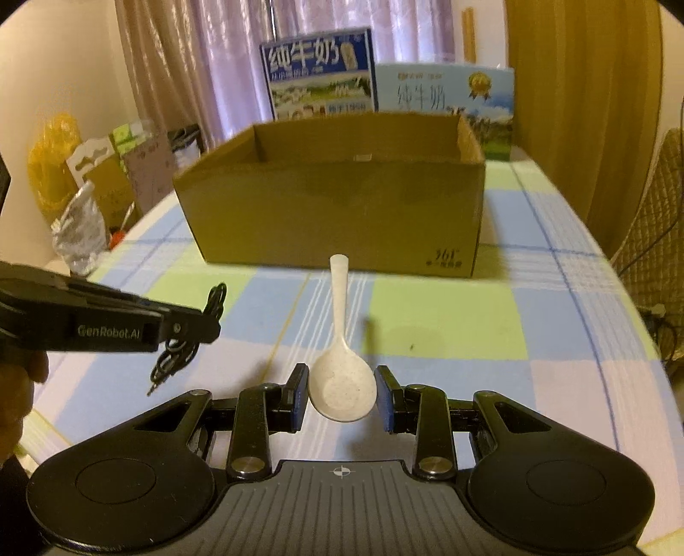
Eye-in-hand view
which farther the spot at x=245, y=145 vs the spot at x=87, y=320 - The spot at x=245, y=145
line length the spot at x=379, y=241 to the spot at x=443, y=102 - 406 mm
sensor-to-spot at x=98, y=240 distance - 987 mm
depth difference (the spot at x=240, y=56 farther than the spot at x=379, y=241) - 924 mm
the spot at x=443, y=102 z distance from camera - 514 mm
measured depth of the spot at x=478, y=94 - 482 mm
